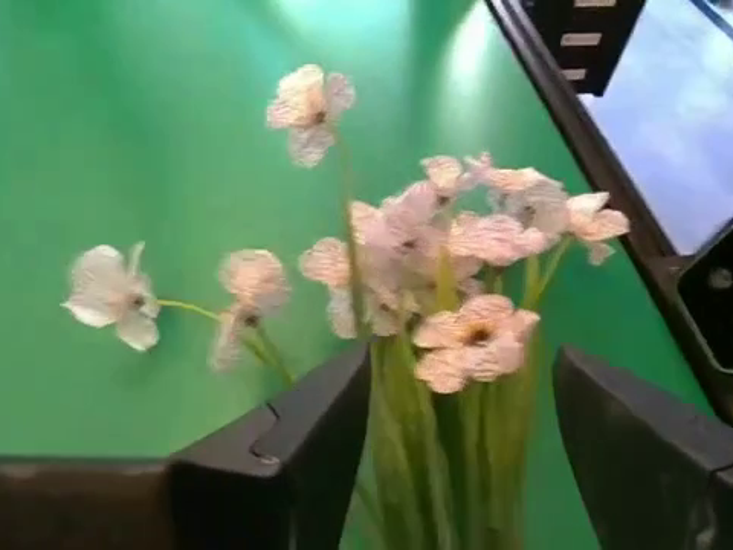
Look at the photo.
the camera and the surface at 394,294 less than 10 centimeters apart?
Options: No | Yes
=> No
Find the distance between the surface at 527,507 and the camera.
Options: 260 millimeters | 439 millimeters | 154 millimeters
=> 154 millimeters
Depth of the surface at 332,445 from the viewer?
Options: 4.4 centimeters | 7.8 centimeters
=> 7.8 centimeters
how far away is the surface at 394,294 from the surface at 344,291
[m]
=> 0.016 meters.
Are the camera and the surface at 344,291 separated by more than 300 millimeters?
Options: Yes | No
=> No
